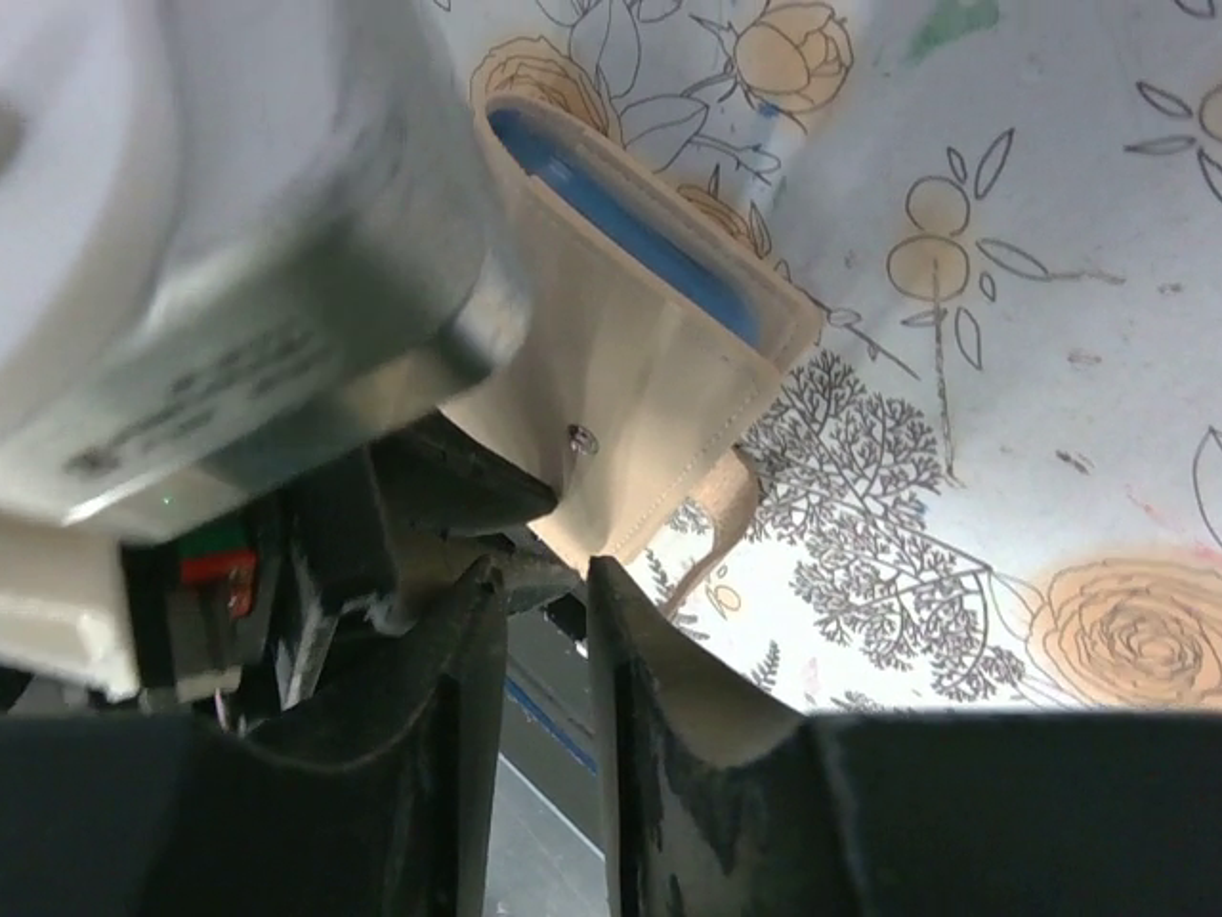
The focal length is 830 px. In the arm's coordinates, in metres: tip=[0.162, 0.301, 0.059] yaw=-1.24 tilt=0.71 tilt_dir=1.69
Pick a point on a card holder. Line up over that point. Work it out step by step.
Card holder: at (634, 386)
Going straight down, the gripper lands at: (663, 462)
Offset right in the picture ≈ -0.007 m
Offset up in the picture ≈ 0.015 m
Picture right, in the arm's axes = (cos(yaw), sin(yaw)) = (cos(-1.24), sin(-1.24)) = (0.325, -0.946)
Picture up, in the arm's axes = (-sin(yaw), cos(yaw)) = (0.946, 0.325)
Move = offset right × picture right + offset up × picture up = -0.007 × (0.325, -0.946) + 0.015 × (0.946, 0.325) = (0.012, 0.011) m
Target = tip + move = (0.162, 0.301) + (0.012, 0.011) = (0.174, 0.312) m
Distance to move = √(0.012² + 0.011²) = 0.016 m
Lined up before moving (within 0.02 m)? 0.016 < 0.02, so yes
